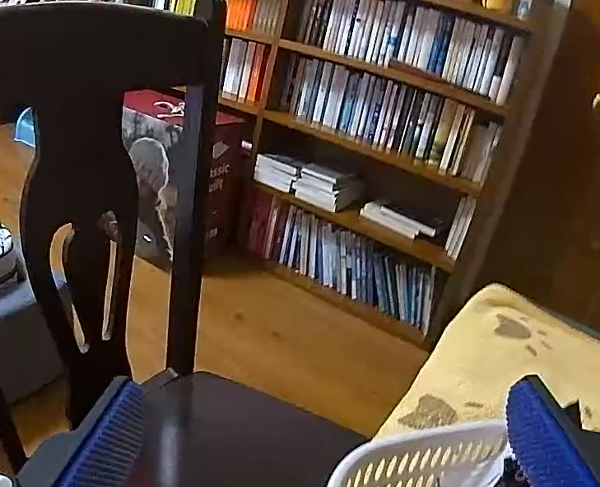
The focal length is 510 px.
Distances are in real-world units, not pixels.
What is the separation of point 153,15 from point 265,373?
111.5 cm

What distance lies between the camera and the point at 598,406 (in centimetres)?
36.5

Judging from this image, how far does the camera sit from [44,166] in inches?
17.47

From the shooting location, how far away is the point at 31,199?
0.442 metres

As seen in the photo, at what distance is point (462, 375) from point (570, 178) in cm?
136.1

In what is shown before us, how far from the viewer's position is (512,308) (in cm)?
47.9

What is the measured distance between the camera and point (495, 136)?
1.376 metres

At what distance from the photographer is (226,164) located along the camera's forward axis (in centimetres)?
172.6

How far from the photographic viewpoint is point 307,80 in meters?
1.669

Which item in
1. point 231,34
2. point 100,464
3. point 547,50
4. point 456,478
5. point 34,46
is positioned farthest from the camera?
point 231,34

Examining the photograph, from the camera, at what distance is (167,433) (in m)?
0.630

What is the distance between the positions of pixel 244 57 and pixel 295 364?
109.4 cm

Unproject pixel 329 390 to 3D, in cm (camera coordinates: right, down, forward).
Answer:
(8.2, 41.8, 140.4)

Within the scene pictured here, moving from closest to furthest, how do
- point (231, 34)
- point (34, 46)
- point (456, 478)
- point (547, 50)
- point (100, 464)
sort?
1. point (100, 464)
2. point (456, 478)
3. point (34, 46)
4. point (547, 50)
5. point (231, 34)

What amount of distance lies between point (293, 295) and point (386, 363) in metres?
0.426

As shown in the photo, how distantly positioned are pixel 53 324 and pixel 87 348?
0.071 meters

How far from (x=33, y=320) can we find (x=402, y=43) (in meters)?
1.290

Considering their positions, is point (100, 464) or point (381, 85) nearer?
point (100, 464)

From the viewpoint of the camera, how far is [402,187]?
1717 mm

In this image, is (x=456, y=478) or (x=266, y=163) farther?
(x=266, y=163)

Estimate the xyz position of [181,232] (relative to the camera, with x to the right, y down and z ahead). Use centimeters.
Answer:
(-15.9, -1.5, 67.0)

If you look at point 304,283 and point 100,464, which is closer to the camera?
point 100,464

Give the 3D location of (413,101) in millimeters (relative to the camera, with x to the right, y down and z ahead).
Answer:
(350, -442, 1508)
